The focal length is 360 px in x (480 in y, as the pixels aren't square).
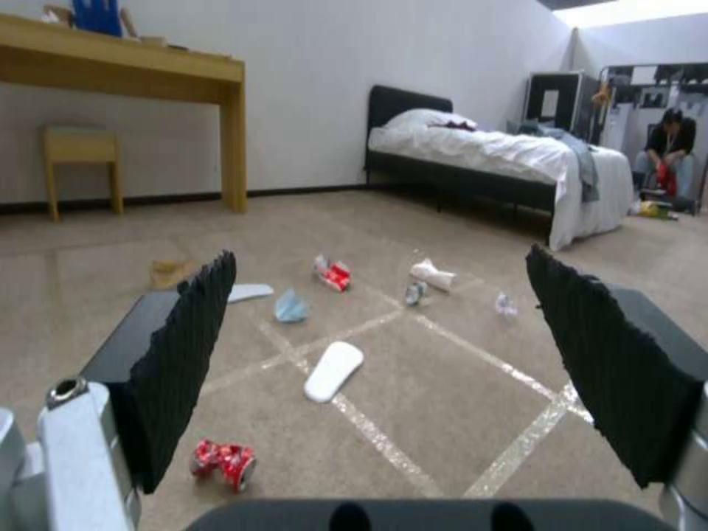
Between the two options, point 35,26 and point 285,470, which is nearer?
point 285,470

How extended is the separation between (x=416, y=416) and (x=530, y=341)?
0.647 meters

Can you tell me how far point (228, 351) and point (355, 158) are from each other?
2.911 metres

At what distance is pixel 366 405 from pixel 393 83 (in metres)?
3.509

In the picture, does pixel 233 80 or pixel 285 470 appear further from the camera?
pixel 233 80

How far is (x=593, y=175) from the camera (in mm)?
2536

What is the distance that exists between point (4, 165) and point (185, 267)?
1.517 metres

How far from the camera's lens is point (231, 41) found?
2.775m

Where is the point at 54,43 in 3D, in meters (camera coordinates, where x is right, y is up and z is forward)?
(-1.564, 0.859, 1.846)

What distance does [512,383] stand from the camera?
3.639ft

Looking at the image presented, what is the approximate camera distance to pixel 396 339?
1279mm

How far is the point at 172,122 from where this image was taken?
2.641 m

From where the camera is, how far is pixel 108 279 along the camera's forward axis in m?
1.497

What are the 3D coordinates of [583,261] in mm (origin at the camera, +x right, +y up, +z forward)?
(1471, 19, 2317)

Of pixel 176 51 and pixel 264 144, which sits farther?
pixel 264 144

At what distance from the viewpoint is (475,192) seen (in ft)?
9.851

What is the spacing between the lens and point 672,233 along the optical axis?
10.844ft

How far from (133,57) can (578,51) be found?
282.10 inches

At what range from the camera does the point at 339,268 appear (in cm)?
165.0

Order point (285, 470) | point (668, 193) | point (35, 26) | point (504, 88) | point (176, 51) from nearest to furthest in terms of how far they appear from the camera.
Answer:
point (285, 470) < point (35, 26) < point (176, 51) < point (668, 193) < point (504, 88)

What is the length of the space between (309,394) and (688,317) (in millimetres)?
1810

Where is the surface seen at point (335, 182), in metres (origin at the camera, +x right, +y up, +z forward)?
(-0.217, 0.637, 3.681)

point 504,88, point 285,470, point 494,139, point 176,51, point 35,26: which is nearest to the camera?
point 285,470
